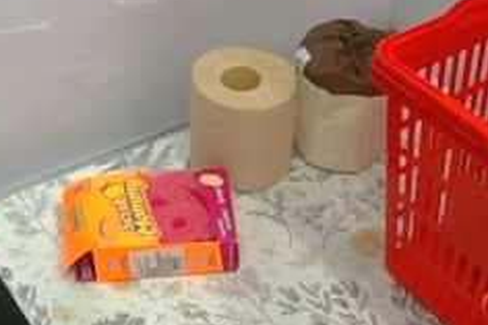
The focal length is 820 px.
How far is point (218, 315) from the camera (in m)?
0.739
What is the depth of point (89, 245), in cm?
73.6
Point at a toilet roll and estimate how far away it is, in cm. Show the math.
Pixel: (242, 87)
Opposite edges: (239, 189), (246, 48)
Span in pixels = sqrt((246 - 239)**2 + (189 - 48)**2) = 141 px
Physical span ~ 14.1 cm
Depth = focal length * physical span / span in pixels = 820 * 14.1 / 141 = 82.0 cm
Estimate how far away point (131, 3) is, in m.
0.826
